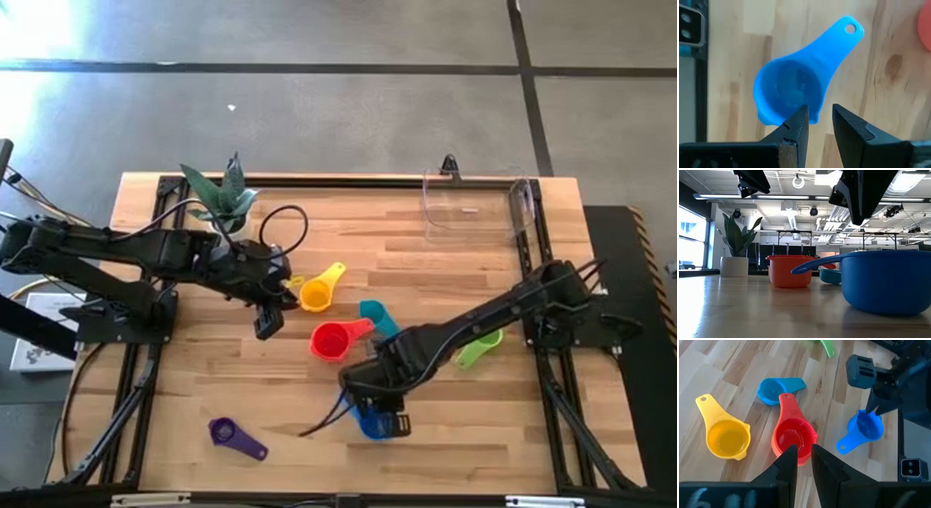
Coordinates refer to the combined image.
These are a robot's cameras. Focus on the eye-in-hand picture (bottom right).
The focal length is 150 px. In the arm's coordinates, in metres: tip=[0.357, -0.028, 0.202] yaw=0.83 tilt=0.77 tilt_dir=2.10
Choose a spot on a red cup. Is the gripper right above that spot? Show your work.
Red cup: pixel (793, 437)
Where the gripper would land: (767, 473)
Gap right in the picture ≈ 0.049 m
Gap up in the picture ≈ 0.074 m
Picture right, in the arm's axes = (cos(yaw), sin(yaw)) = (cos(0.83), sin(0.83)) = (0.675, 0.738)
Picture up, in the arm's axes = (-sin(yaw), cos(yaw)) = (-0.738, 0.675)
Move = gap right × picture right + gap up × picture up = 0.049 × (0.675, 0.738) + 0.074 × (-0.738, 0.675) = (-0.022, 0.086) m
Goal = tip + move = (0.357, -0.028) + (-0.022, 0.086) = (0.335, 0.058) m
Length of the move = √((-0.022)² + 0.086²) = 0.089 m
Lined up (within 0.02 m)? 0.089 ≥ 0.02, so no
